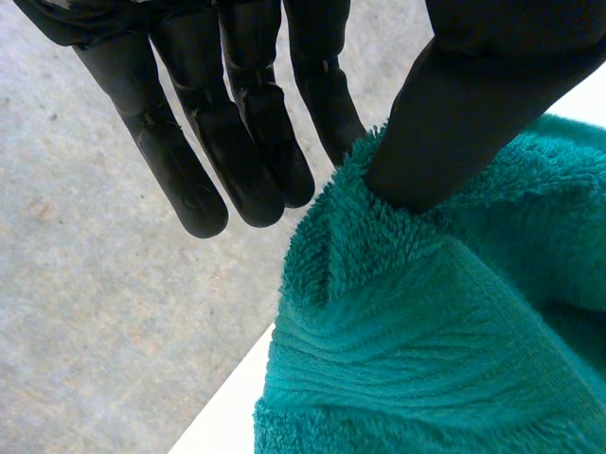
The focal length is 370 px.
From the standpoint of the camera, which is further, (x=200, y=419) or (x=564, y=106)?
(x=200, y=419)

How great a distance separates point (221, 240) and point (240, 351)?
0.203 metres

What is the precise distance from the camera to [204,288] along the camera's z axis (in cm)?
64.6

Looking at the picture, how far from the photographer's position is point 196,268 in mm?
641

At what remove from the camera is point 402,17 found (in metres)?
0.800

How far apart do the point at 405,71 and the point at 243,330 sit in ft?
2.089

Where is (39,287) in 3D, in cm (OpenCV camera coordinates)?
(-39.8, 8.6, 55.5)

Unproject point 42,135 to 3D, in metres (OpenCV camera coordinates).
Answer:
(-0.394, -0.143, 0.555)

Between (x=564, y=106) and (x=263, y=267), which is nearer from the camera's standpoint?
(x=564, y=106)

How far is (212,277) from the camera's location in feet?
2.138

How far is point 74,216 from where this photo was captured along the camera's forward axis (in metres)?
0.571

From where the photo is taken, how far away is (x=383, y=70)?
782 millimetres

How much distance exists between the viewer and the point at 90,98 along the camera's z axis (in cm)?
57.9

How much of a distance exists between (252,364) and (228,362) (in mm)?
59

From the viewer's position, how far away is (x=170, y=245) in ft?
2.052

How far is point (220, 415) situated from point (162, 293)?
0.217 m

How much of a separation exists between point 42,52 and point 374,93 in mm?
584

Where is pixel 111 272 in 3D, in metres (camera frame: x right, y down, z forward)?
(-0.308, 0.068, 0.591)

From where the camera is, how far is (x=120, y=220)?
596 millimetres

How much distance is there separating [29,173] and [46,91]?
12.8cm

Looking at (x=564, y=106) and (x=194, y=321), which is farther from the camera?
(x=194, y=321)
